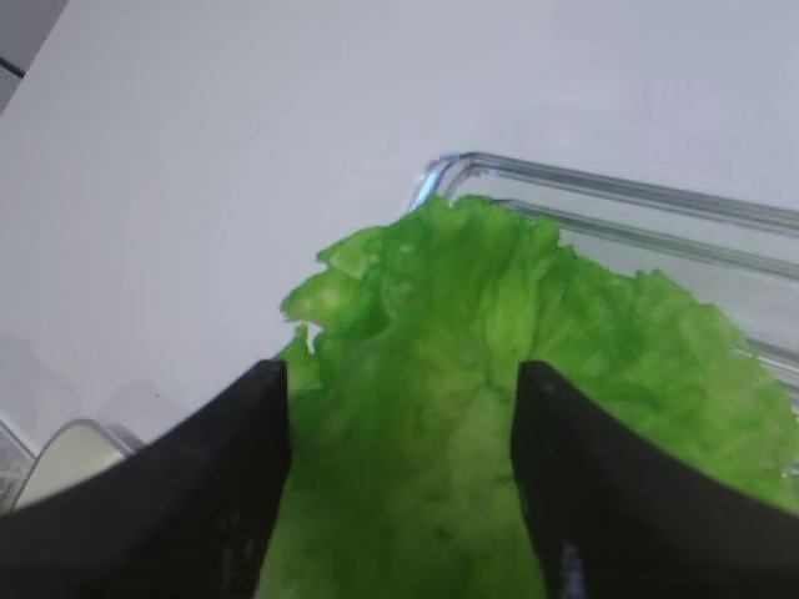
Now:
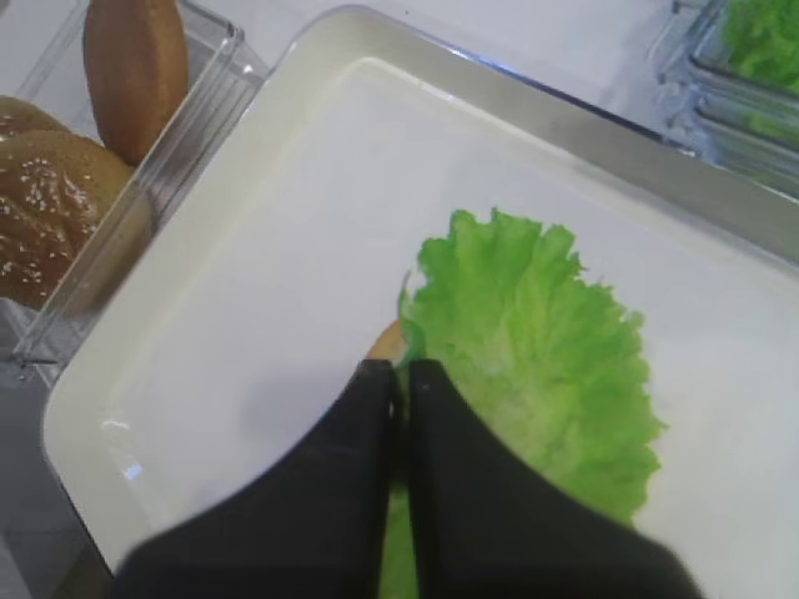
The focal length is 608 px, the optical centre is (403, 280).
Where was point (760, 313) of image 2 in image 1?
out of view
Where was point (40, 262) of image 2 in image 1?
out of view
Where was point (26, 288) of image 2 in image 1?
out of view
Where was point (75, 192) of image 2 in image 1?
out of view
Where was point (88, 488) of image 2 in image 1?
out of view
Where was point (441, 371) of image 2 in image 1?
on the gripper
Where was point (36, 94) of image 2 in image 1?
out of view
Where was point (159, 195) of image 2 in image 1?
out of view
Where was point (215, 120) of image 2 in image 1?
out of view
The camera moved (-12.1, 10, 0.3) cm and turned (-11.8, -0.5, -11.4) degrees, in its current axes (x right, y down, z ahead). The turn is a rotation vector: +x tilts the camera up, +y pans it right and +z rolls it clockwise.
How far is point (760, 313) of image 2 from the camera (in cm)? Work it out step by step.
Match in image 1: out of view, so can't triangulate
Depth by eye ≈ 19.3 cm
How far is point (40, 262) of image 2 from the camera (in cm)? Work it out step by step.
Match in image 1: out of view, so can't triangulate
Depth by eye ≈ 29.9 cm
